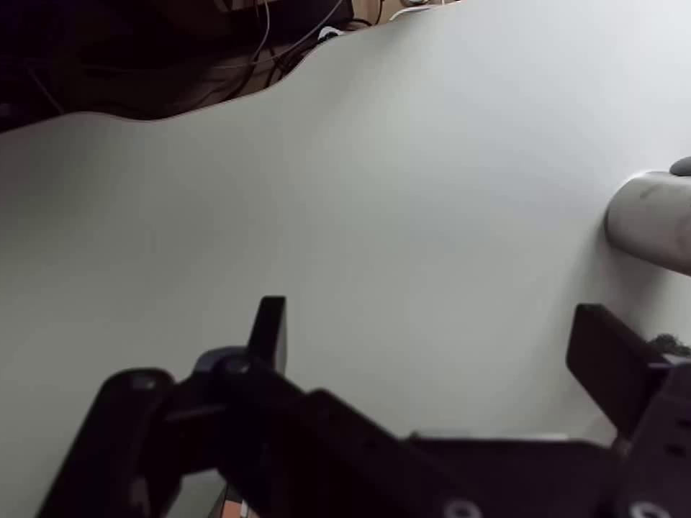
Operator: More than 40 in between the camera and the point at (181,170)?
[A] Yes
[B] No
Robot: [B] No
Operator: More than 50 in between the camera and the point at (195,160)?
[A] Yes
[B] No
Robot: [B] No
Operator: More than 50 in between the camera and the point at (246,186)?
[A] No
[B] Yes
Robot: [A] No
Operator: More than 40 in between the camera and the point at (211,342)?
[A] Yes
[B] No
Robot: [B] No
Operator: More than 7 in between the camera and the point at (399,470)?
[A] No
[B] Yes
Robot: [A] No
Operator: More than 15 in between the camera and the point at (382,200)?
[A] Yes
[B] No
Robot: [A] Yes
Operator: How far into the scene is the point at (527,381), counting from the camera?
[A] 25 in
[B] 110 in
[C] 230 in
[D] 53 in
Robot: [A] 25 in
